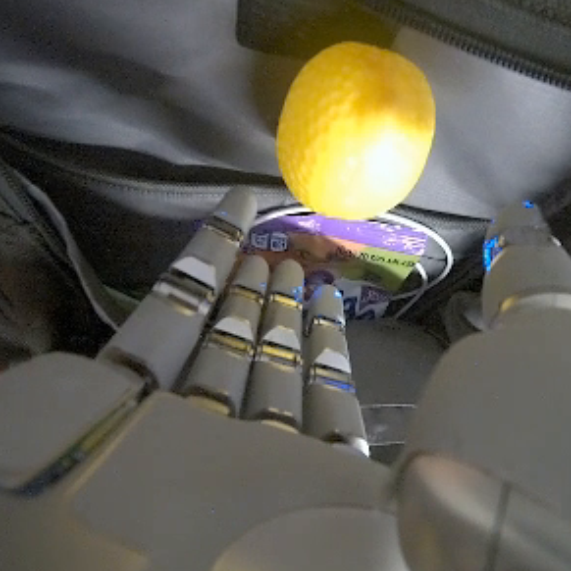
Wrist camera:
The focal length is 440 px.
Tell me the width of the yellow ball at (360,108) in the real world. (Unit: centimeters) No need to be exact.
5
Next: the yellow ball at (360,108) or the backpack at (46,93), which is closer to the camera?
yellow ball
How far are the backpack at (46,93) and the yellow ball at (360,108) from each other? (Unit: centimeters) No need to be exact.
13
